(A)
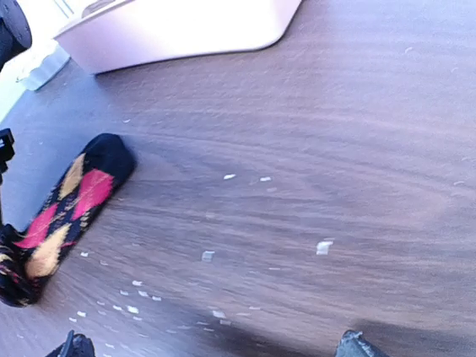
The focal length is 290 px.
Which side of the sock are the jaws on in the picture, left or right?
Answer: right
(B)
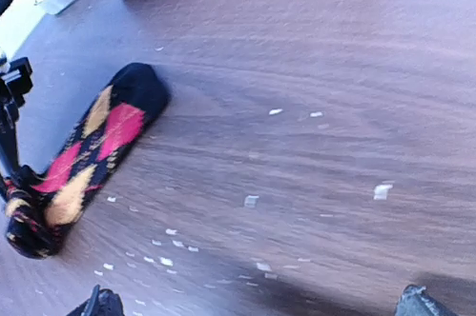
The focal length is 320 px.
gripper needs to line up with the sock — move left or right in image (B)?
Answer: left
